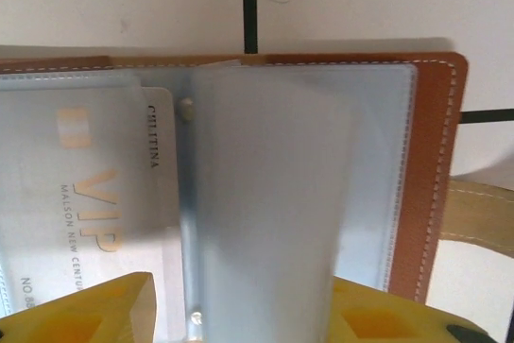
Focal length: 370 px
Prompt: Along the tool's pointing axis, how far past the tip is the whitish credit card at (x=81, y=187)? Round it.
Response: Around 2 centimetres.

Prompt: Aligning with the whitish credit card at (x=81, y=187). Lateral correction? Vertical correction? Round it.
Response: Left by 4 centimetres, up by 2 centimetres.

